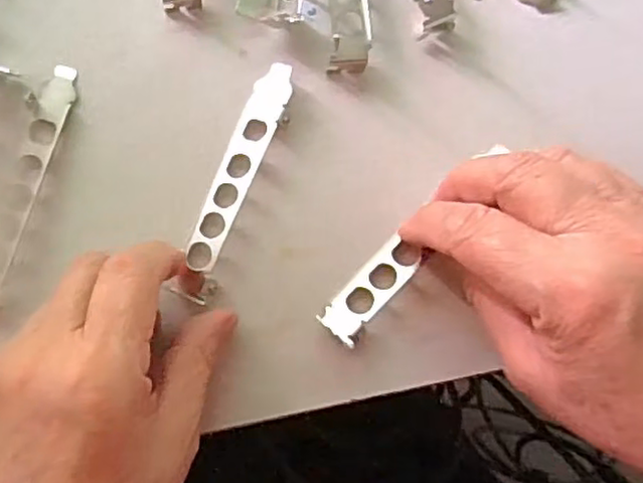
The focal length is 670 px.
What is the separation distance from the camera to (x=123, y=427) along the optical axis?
23.0 centimetres

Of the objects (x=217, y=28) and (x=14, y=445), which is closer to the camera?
(x=14, y=445)

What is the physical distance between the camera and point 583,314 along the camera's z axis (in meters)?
0.24

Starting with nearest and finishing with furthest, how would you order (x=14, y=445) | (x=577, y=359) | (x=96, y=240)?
(x=14, y=445), (x=577, y=359), (x=96, y=240)

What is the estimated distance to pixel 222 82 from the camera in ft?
1.06

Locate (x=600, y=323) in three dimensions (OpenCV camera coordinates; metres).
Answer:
(0.091, 0.027, 0.244)

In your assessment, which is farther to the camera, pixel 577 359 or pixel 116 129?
pixel 116 129

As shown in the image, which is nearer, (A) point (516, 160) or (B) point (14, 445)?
(B) point (14, 445)

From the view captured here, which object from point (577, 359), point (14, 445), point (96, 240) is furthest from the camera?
point (96, 240)

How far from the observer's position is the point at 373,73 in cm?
33.4

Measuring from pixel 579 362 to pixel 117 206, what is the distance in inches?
8.03

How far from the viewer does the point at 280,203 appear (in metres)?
0.32

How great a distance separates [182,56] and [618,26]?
21.9cm

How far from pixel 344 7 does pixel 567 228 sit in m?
0.15

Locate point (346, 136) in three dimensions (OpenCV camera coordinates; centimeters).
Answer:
(1.0, -5.2, 32.9)

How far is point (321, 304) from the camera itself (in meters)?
0.32

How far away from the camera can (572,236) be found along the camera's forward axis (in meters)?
0.26

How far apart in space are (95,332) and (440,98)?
20.0cm

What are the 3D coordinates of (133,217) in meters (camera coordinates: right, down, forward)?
(-0.091, -0.012, 0.311)

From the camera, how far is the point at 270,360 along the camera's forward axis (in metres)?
0.31

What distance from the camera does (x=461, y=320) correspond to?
0.32 metres

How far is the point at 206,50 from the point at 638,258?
207 mm

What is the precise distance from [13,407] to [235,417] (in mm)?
104
